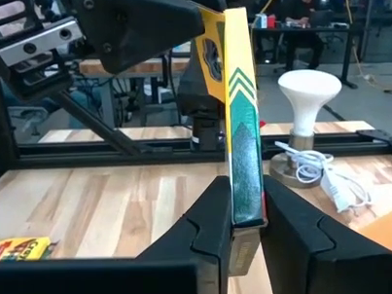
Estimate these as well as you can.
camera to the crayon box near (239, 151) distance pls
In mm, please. Somewhere near 99 millimetres.
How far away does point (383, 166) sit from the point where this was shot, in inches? I'd estimate 21.7 inches.
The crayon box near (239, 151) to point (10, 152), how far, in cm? Estimated: 58.0 centimetres.
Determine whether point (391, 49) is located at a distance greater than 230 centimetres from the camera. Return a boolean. true
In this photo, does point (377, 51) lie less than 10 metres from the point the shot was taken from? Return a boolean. true
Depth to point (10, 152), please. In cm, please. The camera is 57.3 centimetres from point (10, 152).
